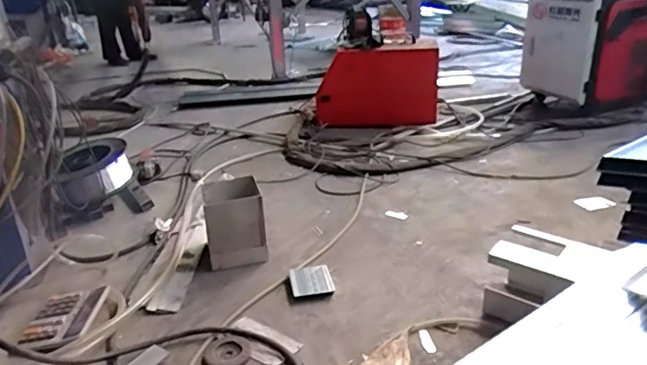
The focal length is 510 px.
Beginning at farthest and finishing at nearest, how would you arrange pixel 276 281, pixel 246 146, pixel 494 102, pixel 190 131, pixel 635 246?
pixel 494 102 > pixel 190 131 > pixel 246 146 > pixel 276 281 > pixel 635 246

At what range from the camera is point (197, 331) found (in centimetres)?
110.1

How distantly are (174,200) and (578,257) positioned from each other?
1.277 metres

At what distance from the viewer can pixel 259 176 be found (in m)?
2.035

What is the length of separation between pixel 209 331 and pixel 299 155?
1.116m

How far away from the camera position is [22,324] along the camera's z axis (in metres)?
1.182

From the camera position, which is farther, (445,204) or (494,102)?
(494,102)

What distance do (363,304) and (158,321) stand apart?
47.4cm

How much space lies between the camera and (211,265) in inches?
52.90

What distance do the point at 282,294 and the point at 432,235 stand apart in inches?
19.68

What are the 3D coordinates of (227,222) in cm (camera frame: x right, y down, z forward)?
(-25.2, 10.5, 132.7)

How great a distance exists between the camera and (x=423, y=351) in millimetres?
1028

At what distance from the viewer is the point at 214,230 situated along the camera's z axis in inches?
52.00

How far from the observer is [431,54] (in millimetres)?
2321

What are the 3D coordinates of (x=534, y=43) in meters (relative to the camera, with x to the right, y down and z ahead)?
(1.079, -0.712, 2.596)

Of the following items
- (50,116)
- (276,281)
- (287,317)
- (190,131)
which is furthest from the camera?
(190,131)

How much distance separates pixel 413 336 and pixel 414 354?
0.044 meters

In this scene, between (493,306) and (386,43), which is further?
(386,43)

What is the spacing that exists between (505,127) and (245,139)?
47.58 inches

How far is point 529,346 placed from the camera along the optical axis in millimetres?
661

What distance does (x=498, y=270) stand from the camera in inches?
49.62

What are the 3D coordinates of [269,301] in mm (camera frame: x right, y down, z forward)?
(-128, 284, 1202)
